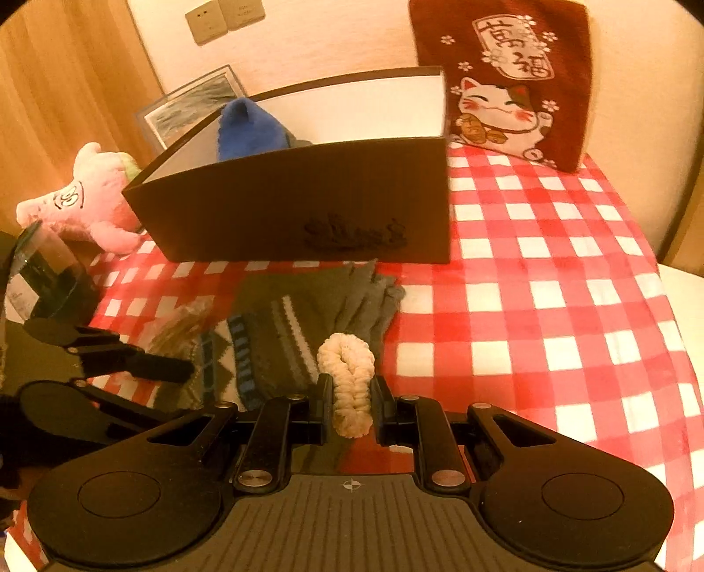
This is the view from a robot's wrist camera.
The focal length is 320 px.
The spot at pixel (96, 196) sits 36.3 cm from the camera.
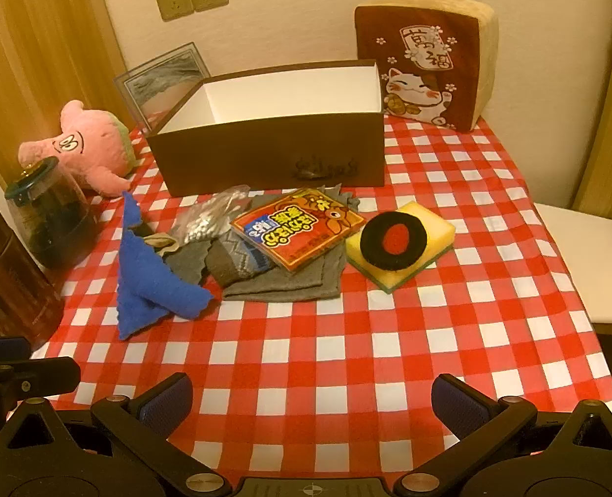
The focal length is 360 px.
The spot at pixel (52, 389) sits 14.1 cm from the camera.
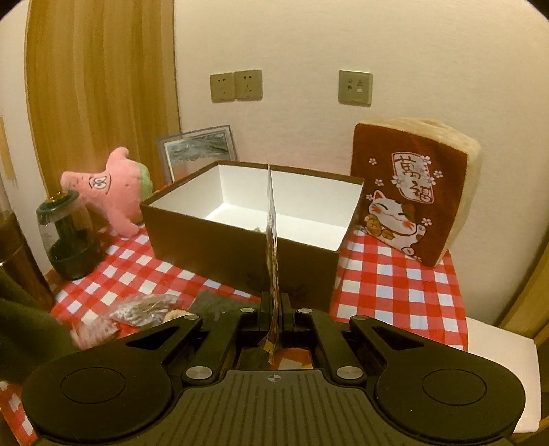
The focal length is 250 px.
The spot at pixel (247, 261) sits 34.8 cm from the camera.
